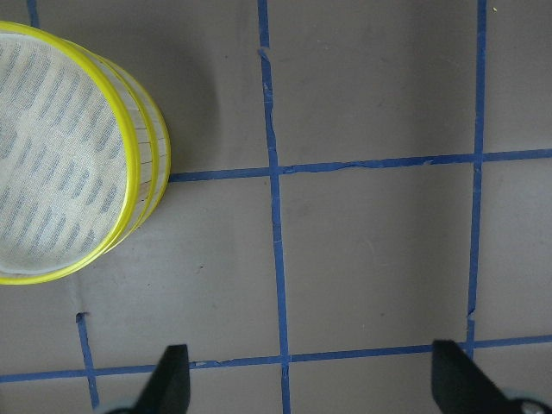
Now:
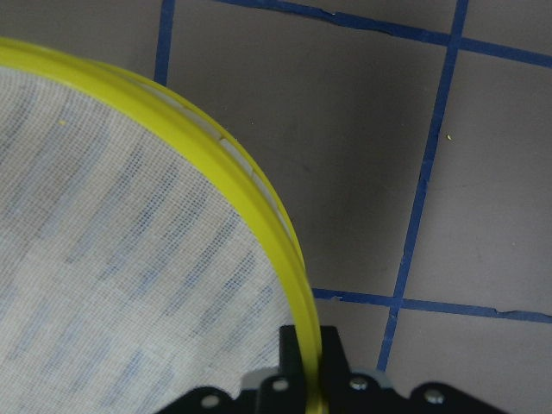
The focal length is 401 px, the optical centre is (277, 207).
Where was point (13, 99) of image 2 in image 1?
out of view
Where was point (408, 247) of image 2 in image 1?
[479, 108]
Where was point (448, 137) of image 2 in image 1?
[494, 9]
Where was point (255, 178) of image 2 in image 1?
moved
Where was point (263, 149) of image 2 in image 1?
[347, 51]
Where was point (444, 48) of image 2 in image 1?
out of view
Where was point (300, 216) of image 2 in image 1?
[386, 100]
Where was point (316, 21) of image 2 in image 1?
out of view
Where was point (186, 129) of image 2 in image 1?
moved
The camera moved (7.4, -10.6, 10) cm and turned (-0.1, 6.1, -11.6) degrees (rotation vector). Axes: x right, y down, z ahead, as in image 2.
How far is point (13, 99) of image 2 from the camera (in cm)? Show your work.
Match in image 1: out of view, so can't triangulate
Depth ≈ 13.7 cm
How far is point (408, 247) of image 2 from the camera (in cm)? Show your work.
Match in image 1: (479, 108)
Lens distortion: small
Without the rotation = (479, 108) rotated by (0.1, -6.1, 11.6) degrees = (443, 148)
Disparity in y = 148 - 247 = -99 px
Pixels from centre = 148 - 207 = -59 px
Depth = (focal length * move down - pixels from centre * move ahead) / disparity = (401 * (-10.6) - (-59) * 10) / (-99) = (-4250.6 - (-590)) / (-99) = -3660.6 / (-99) = 37.0 cm
